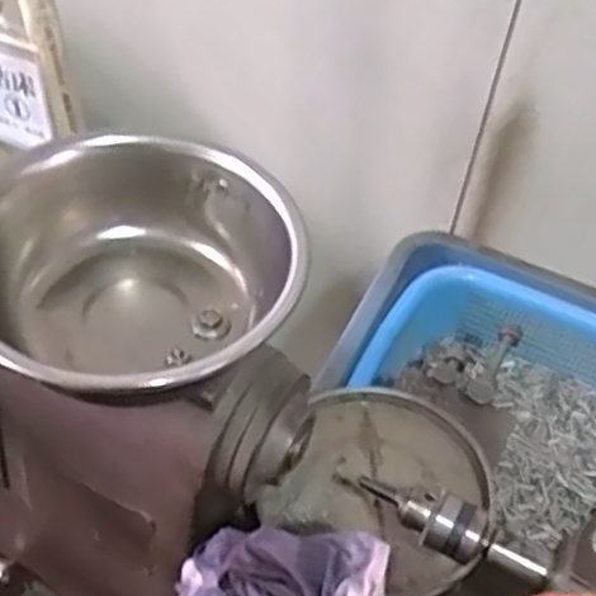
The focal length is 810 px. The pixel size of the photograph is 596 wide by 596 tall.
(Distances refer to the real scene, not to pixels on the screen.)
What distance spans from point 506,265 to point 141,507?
1.282ft

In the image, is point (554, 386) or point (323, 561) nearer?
point (323, 561)

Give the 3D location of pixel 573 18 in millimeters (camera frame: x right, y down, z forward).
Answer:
(229, -232, 687)

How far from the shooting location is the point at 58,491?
540 mm

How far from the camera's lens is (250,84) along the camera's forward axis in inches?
35.42

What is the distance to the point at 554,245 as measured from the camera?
84.5 cm

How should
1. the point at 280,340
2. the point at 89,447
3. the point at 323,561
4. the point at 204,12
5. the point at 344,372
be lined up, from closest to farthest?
the point at 323,561 < the point at 89,447 < the point at 344,372 < the point at 204,12 < the point at 280,340

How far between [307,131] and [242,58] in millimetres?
103

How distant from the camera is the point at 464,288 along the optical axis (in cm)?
72.2

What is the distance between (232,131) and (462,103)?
27.7 centimetres

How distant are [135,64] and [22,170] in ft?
1.71

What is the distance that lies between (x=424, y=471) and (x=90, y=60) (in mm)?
645

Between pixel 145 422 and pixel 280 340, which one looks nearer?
pixel 145 422

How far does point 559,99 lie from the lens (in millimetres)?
736

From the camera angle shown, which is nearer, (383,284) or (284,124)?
(383,284)

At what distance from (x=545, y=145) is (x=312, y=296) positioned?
0.34 metres

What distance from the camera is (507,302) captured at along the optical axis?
2.364 feet

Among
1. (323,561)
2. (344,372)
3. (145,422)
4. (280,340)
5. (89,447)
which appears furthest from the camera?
(280,340)

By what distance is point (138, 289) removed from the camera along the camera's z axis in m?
0.49

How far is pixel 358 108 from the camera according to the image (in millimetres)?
858

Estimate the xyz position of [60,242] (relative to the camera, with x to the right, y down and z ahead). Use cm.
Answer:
(-13.7, -3.2, 46.9)

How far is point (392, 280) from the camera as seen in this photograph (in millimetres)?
698

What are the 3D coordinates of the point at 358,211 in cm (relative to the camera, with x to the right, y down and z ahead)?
(6.7, -9.7, 91.4)
